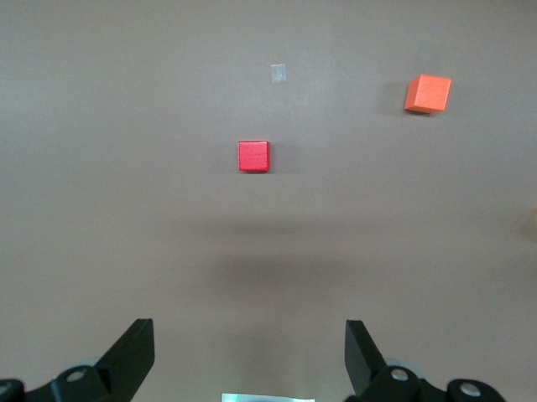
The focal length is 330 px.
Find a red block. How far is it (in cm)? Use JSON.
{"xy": [254, 158], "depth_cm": 54.1}
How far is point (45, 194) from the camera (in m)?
0.619
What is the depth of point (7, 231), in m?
0.637
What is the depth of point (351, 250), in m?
0.610
